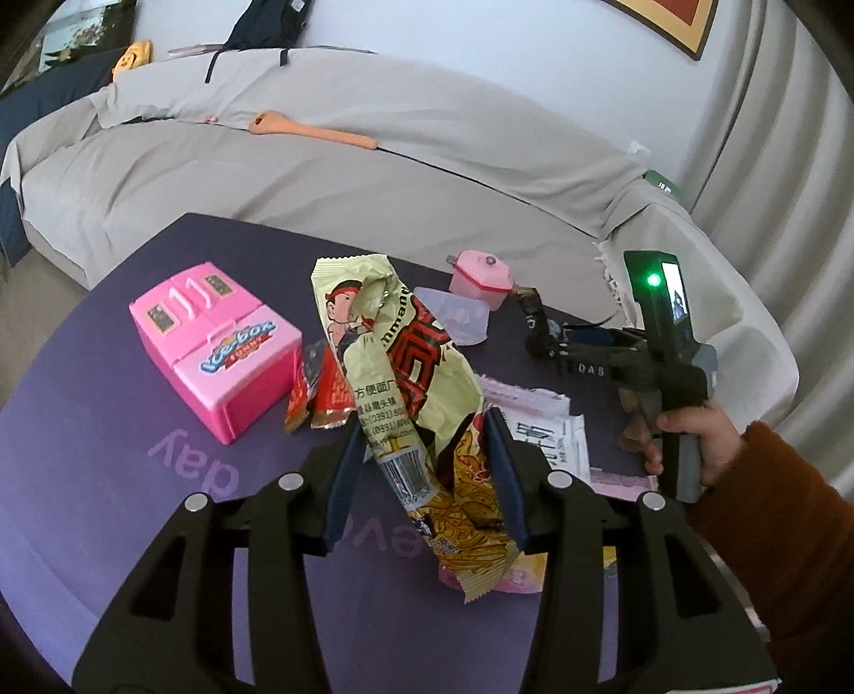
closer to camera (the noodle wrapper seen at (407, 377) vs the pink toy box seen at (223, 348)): the noodle wrapper
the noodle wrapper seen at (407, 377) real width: 1.7 inches
